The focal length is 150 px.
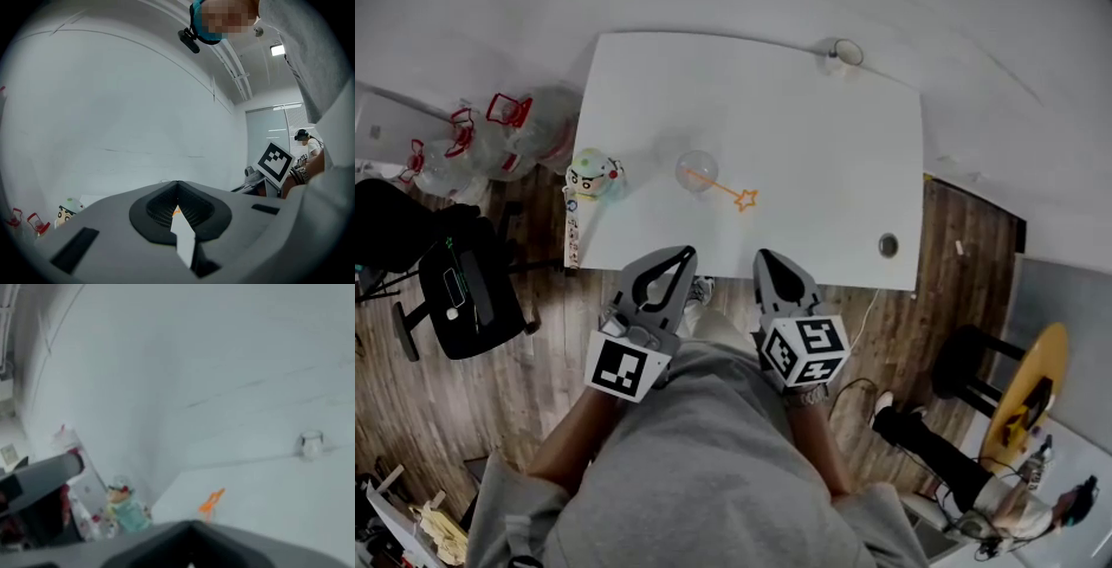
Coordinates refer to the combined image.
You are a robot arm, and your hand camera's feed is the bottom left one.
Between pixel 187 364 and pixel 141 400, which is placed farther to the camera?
pixel 141 400

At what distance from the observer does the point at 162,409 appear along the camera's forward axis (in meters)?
0.72

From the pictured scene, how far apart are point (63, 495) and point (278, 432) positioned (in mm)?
612

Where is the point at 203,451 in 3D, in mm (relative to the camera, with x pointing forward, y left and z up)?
(666, -120, -117)

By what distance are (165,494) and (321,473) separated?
0.58 meters

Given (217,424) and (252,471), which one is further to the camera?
(217,424)

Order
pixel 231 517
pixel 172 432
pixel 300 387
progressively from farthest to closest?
pixel 172 432 → pixel 300 387 → pixel 231 517

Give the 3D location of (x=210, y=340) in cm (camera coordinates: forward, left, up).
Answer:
(52.6, -11.9, 32.3)

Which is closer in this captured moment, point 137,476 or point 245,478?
point 245,478

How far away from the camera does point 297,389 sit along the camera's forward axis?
416 millimetres

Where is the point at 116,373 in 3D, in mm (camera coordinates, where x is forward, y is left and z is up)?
(810, 341, 299)

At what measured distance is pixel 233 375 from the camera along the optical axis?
520 mm

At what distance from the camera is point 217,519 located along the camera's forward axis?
34.6 cm

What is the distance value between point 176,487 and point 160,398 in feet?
1.35

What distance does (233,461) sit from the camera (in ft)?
1.97

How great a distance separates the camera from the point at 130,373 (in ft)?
2.49

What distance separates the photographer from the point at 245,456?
568 mm

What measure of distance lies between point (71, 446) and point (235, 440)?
1.40 meters

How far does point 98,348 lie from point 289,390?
100.7cm

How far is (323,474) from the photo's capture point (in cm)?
30.4

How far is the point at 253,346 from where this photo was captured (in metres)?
0.46

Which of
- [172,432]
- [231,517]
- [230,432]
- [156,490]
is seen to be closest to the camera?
[231,517]

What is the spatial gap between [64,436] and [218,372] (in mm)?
1401
